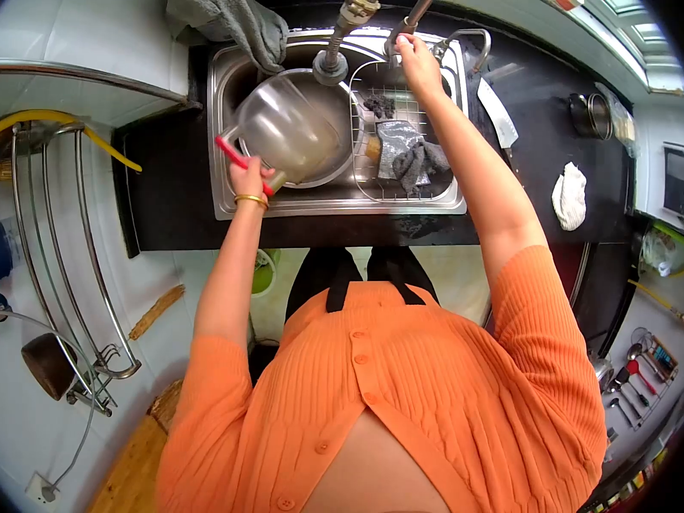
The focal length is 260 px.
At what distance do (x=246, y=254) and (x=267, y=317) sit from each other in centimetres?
121.2

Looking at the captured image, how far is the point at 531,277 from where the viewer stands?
206mm

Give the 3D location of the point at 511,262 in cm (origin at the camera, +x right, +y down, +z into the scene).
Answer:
(18.0, 0.8, 23.6)

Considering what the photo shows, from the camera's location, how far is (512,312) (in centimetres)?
20.8

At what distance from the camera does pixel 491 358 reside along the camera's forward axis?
21.1cm

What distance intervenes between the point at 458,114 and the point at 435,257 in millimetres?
1183

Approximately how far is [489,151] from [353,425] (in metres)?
0.328

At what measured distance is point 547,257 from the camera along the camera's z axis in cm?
21.3

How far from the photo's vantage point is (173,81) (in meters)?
0.345

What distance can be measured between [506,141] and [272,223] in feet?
2.100

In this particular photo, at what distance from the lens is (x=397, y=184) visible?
0.632 meters

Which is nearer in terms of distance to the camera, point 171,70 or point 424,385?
point 424,385

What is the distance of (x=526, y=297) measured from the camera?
0.654ft

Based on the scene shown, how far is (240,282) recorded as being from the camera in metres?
0.378

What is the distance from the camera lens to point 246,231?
40.1 centimetres

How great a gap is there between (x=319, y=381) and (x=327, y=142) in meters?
0.498

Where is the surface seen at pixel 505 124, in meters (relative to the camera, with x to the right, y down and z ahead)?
(0.394, -0.303, 0.473)

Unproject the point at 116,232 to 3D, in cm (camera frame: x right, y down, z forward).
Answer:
(-55.9, -5.6, 47.5)

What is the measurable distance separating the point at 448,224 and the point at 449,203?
0.162 feet
